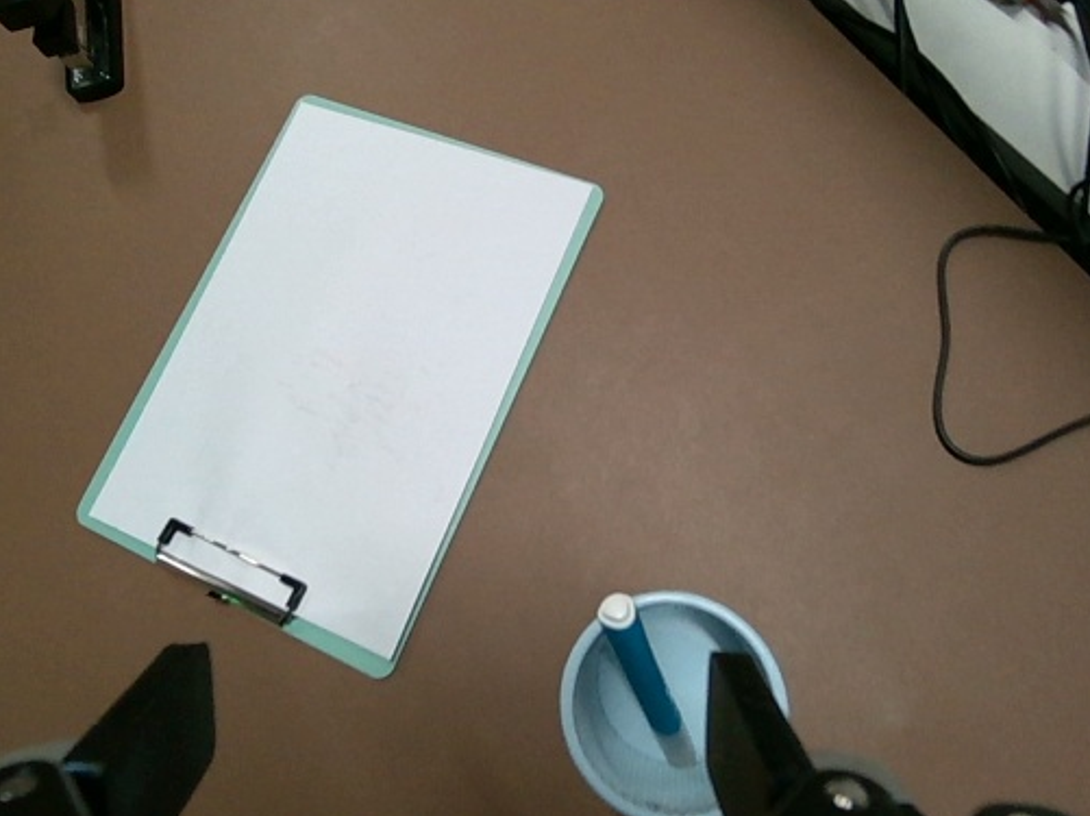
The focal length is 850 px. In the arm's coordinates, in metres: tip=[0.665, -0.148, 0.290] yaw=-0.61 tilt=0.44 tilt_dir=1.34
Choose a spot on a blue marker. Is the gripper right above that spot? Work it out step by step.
Blue marker: pixel (651, 675)
Where the gripper would land: (574, 639)
Offset right in the image ≈ 0.030 m
Offset up in the image ≈ -0.015 m
Image right, in the arm's axes = (cos(yaw), sin(yaw)) = (cos(-0.61), sin(-0.61)) = (0.820, -0.573)
Image up, in the arm's axes = (-sin(yaw), cos(yaw)) = (0.573, 0.820)
Move = offset right × image right + offset up × image up = 0.030 × (0.820, -0.573) + (-0.015) × (0.573, 0.820) = (0.016, -0.029) m
Target = tip + move = (0.665, -0.148) + (0.016, -0.029) = (0.681, -0.177) m
Distance to move = √(0.016² + (-0.029)²) = 0.033 m
Lined up (within 0.02 m)? 0.033 ≥ 0.02, so no
